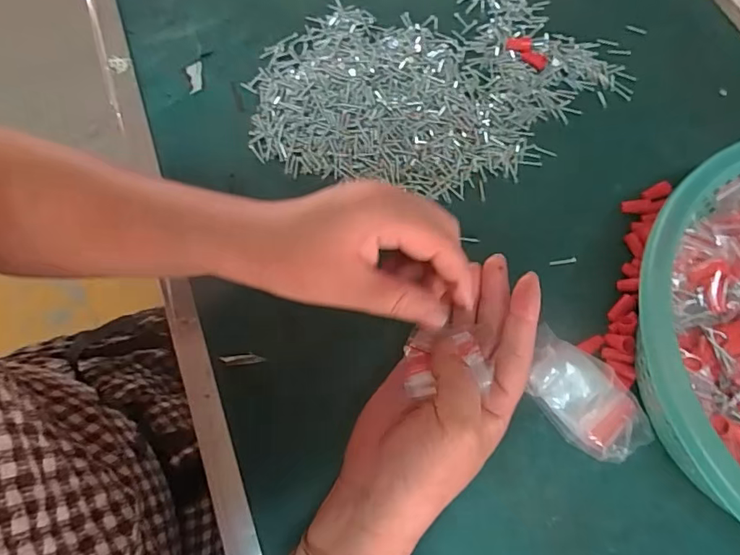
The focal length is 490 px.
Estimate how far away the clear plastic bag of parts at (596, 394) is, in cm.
33.8
